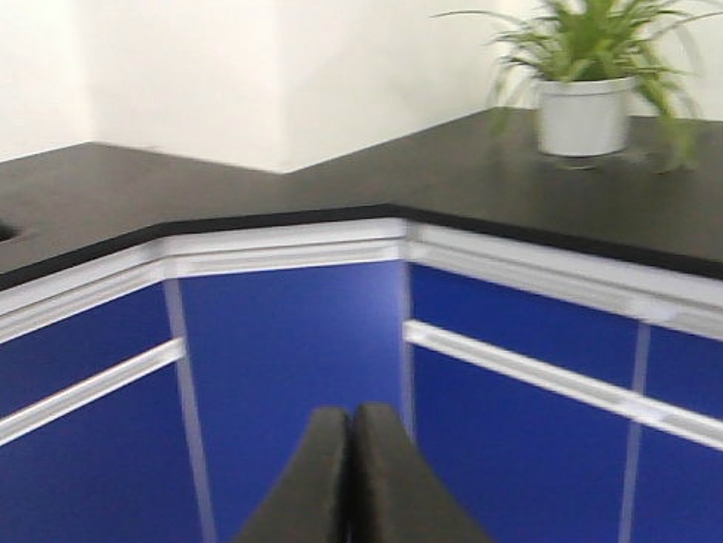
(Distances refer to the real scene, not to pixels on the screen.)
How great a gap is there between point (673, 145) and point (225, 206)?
0.76m

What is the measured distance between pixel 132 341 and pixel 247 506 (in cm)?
40.6

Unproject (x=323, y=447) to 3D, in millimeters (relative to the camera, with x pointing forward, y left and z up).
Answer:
(100, 5, -24)

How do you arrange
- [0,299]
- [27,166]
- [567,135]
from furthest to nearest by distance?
[27,166] > [567,135] > [0,299]

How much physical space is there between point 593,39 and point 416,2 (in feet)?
1.44

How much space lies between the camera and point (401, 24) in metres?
1.47

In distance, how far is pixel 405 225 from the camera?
3.664 ft

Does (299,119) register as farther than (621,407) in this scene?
Yes

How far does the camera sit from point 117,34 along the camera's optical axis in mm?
1525

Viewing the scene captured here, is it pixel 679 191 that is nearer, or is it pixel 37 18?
pixel 679 191

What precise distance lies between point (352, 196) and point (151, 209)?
1.052 feet

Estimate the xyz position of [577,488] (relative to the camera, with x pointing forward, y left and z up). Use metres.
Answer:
(1.071, -0.315, -0.318)

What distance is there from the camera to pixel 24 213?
1187 mm

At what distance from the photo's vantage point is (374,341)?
46.76 inches

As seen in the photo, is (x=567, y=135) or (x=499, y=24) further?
(x=499, y=24)

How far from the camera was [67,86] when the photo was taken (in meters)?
1.67

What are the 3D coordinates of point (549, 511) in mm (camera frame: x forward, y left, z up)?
(1123, -288, -368)

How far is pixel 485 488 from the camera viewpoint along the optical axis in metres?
1.21

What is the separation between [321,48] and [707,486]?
95.2cm

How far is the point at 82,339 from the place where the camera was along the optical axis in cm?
106.0

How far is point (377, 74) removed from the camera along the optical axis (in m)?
1.46

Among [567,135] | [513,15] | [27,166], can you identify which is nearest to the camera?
[567,135]

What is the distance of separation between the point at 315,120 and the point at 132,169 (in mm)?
375
